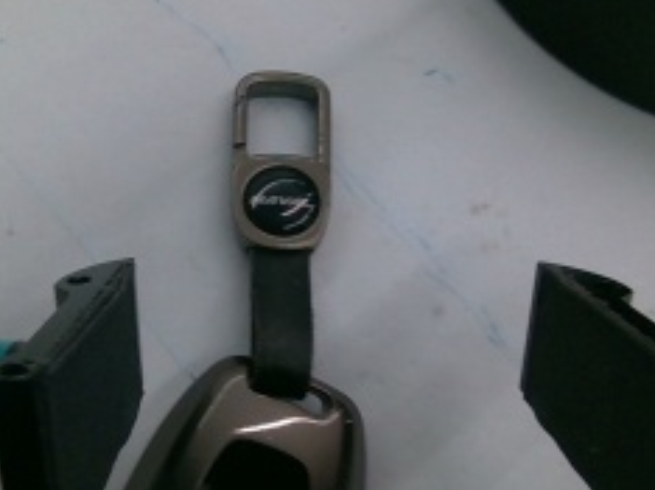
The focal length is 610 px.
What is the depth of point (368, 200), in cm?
13.7
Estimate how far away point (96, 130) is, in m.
0.14
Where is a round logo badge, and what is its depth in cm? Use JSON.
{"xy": [281, 194], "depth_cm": 12.6}
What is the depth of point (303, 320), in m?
0.12
